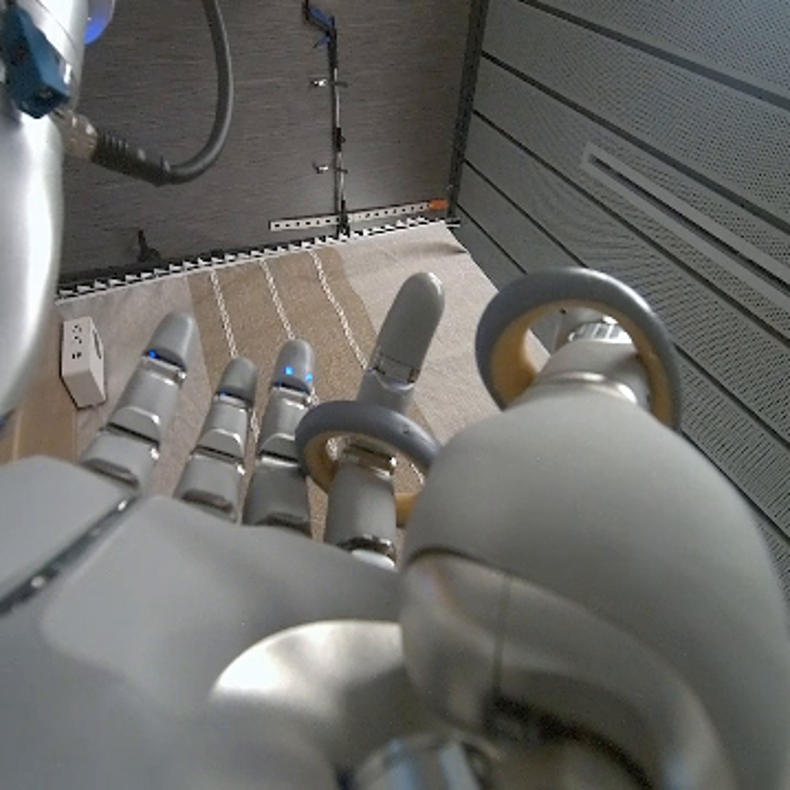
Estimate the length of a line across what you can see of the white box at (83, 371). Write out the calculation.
True size ≈ 15.7 cm
Edge pixels: (83, 317), (83, 406)
Apparent size = 406 − 317 = 89 px
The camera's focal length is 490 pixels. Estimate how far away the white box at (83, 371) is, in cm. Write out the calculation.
Depth = focal length × true size / apparent size = 490 × 15.7 / 89 = 86.4 cm
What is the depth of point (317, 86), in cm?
190.7
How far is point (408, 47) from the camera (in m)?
1.950
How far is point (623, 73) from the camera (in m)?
1.449
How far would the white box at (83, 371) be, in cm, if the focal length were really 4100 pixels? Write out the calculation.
Depth = focal length × true size / apparent size = 4100 × 15.7 / 89 = 723.3 cm
